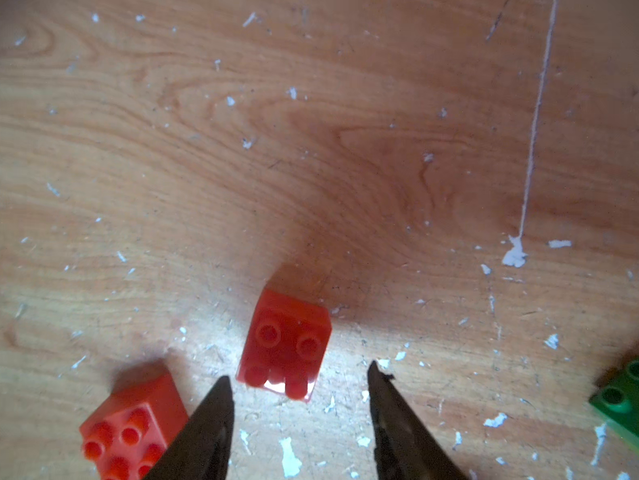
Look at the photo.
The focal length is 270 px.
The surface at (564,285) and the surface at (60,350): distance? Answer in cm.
My estimate is 23.5 centimeters.
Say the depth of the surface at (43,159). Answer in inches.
Around 4.4 inches.
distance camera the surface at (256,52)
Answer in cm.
The depth is 11.2 centimeters.
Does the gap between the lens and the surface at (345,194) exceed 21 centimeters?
No
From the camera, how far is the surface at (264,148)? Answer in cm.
Roughly 11.6 centimeters.
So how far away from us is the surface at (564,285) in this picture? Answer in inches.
I'd say 5.2 inches.
